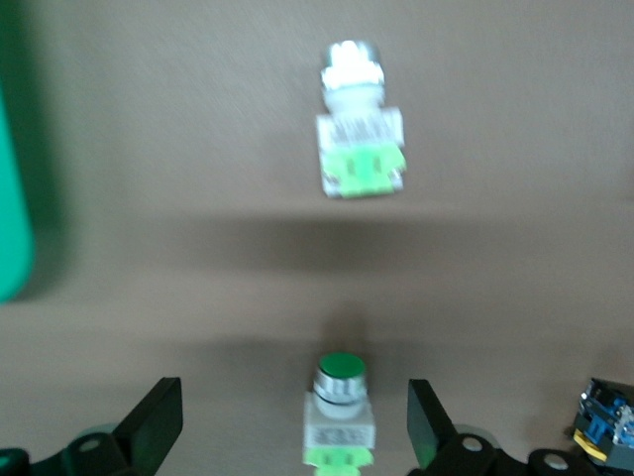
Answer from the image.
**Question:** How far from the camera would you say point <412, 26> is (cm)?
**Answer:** 18.5 centimetres

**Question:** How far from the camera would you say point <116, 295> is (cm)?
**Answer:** 20.8 centimetres

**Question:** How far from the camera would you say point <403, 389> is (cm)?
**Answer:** 23.1 centimetres

